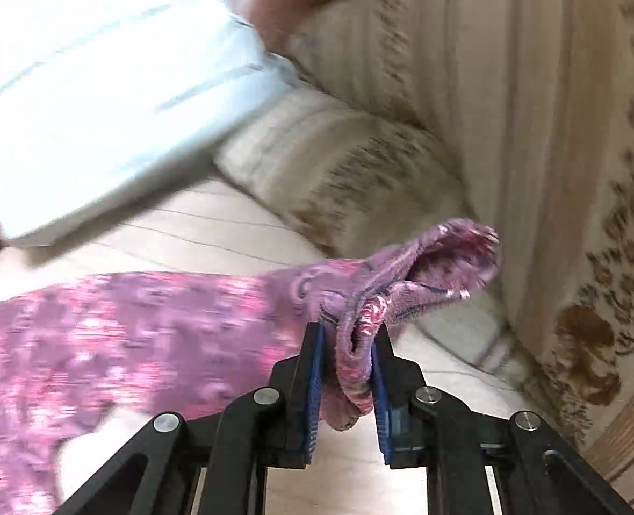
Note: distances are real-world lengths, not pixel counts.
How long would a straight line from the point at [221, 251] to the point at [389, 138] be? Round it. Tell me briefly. About 19 cm.
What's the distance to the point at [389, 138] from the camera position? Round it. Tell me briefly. Roughly 29 cm from the viewpoint.
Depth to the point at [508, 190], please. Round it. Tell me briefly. 17 cm from the camera.
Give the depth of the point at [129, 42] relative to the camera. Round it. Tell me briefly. 27 cm from the camera.
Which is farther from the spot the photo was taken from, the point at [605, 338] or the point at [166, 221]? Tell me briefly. The point at [166, 221], by depth.
